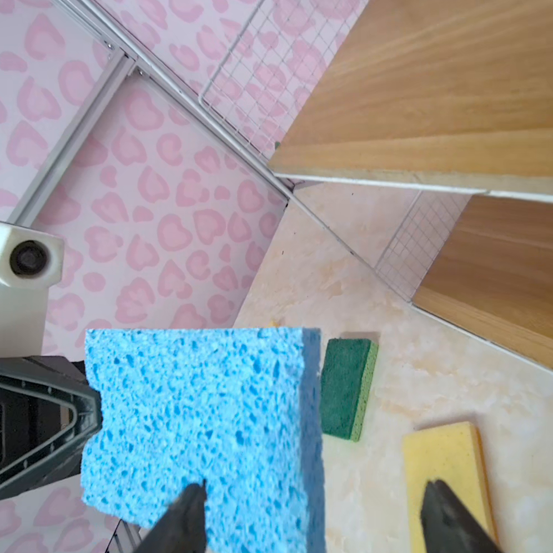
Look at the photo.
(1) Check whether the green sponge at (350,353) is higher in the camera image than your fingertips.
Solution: Yes.
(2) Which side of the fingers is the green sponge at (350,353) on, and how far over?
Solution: 5cm to the right, approximately.
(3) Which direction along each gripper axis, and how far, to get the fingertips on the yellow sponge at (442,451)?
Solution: It's 12cm to the right, 19cm down and 18cm forward.
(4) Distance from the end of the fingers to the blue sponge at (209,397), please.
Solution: 6cm in a straight line.
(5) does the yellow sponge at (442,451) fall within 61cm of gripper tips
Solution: Yes.
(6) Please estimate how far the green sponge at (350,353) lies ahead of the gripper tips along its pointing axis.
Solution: 32cm.
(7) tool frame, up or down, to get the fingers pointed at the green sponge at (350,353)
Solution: In gripper coordinates, the vertical direction toward the green sponge at (350,353) is down.
